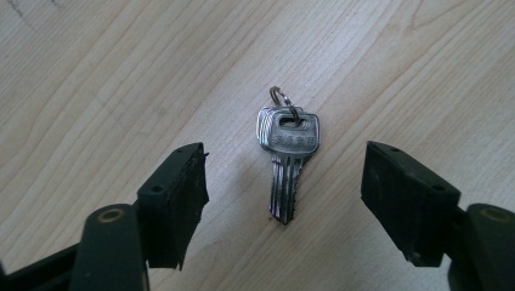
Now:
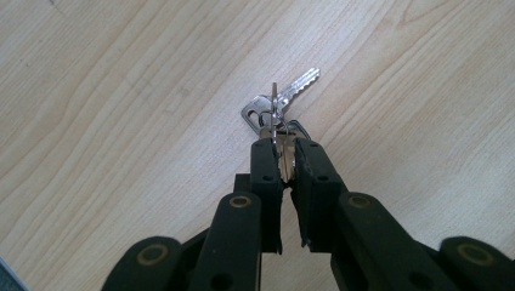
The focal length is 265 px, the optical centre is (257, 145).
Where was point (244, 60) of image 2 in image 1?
[228, 73]
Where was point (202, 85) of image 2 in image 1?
[180, 103]
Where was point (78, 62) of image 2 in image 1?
[46, 79]
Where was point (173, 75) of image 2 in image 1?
[148, 92]
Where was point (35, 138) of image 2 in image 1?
out of view
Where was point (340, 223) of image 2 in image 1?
on the gripper
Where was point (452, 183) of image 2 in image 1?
hidden
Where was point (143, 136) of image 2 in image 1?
[115, 161]
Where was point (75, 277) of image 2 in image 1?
out of view
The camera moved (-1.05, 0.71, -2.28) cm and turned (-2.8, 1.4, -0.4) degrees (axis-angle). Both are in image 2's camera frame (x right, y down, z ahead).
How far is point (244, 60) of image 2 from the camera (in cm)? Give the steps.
Same point in image 1: (228, 73)
Lens distortion: small
With the camera's turn undone = (228, 73) rotated by (2.8, -1.4, 0.4) degrees = (222, 58)
Disparity in x = 222 - 244 = -22 px
Pixels from centre = 222 - 257 = -35 px
Depth = (focal length × move right - pixels from centre × move ahead) / disparity = (265 × (-1.05) - (-35) × (-2.28)) / (-22) = (-278.25 - 79.8) / (-22) = -358.05 / (-22) = 16.3 cm
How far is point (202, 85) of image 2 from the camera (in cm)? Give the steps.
Same point in image 1: (180, 103)
Lens distortion: small
With the camera's turn undone = (180, 103) rotated by (2.8, -1.4, 0.4) degrees = (173, 89)
Disparity in x = 173 - 202 = -29 px
Pixels from centre = 173 - 257 = -84 px
Depth = (focal length × move right - pixels from centre × move ahead) / disparity = (265 × (-1.05) - (-84) × (-2.28)) / (-29) = (-278.25 - 191.52) / (-29) = -469.77 / (-29) = 16.2 cm
